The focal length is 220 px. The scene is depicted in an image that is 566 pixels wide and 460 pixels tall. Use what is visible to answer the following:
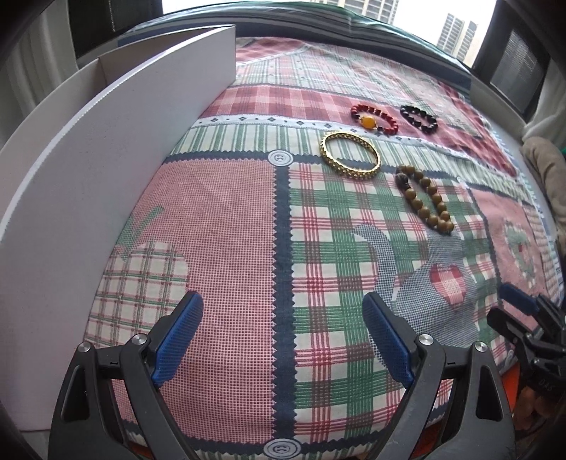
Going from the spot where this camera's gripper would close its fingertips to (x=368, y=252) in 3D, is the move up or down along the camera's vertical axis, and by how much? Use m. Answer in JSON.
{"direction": "up", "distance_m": 0.021}

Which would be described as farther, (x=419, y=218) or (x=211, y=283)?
(x=419, y=218)

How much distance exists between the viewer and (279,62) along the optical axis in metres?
0.33

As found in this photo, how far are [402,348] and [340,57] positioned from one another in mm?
542

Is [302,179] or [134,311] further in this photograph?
[302,179]

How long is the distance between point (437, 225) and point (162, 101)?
0.28 m

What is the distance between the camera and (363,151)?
216 mm

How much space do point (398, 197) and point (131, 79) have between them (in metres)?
0.25

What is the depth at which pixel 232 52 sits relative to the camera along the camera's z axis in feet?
0.76

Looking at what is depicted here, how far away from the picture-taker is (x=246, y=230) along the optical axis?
161 mm

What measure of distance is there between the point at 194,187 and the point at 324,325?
147mm

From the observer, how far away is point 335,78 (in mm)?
314

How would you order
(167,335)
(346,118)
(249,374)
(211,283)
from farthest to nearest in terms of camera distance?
1. (346,118)
2. (211,283)
3. (249,374)
4. (167,335)

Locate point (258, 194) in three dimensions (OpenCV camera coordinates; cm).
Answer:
(-1.9, -3.2, 17.7)

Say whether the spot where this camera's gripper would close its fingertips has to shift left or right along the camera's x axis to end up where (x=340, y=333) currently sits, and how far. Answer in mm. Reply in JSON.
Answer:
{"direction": "right", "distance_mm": 38}

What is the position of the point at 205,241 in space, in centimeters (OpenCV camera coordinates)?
(-5.5, 0.6, 15.2)

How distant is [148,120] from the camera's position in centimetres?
14.2

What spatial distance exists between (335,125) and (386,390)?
26.6cm

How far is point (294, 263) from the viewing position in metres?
0.15

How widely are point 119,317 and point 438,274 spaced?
25.7 centimetres

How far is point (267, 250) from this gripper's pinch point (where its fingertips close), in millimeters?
34

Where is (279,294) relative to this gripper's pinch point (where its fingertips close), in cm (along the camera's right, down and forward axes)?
(-0.1, 0.5, 0.8)

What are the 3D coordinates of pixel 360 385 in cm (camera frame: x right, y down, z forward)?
(5.0, 9.5, 10.6)

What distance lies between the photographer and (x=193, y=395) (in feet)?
0.32

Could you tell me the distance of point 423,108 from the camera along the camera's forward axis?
12.01 inches

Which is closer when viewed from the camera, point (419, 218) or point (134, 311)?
point (134, 311)

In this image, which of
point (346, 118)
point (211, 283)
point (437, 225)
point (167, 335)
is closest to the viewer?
point (167, 335)
